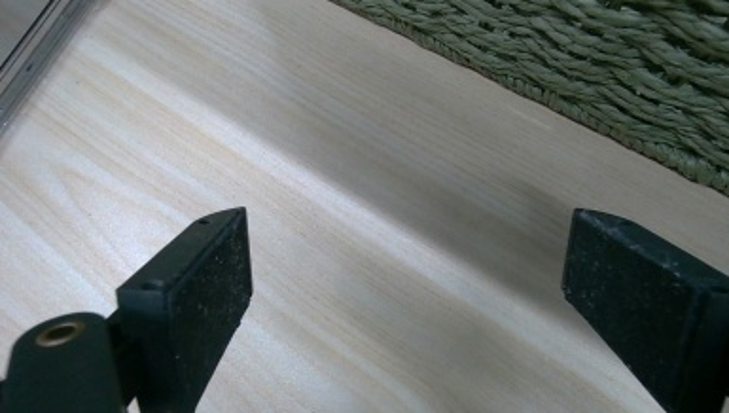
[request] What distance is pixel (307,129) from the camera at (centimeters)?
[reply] 14.9
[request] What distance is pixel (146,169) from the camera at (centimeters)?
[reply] 15.3
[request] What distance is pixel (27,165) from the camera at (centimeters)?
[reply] 15.9
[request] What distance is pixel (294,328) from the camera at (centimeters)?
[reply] 13.3
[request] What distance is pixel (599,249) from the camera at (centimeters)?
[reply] 8.6
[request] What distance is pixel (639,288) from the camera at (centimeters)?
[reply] 7.4
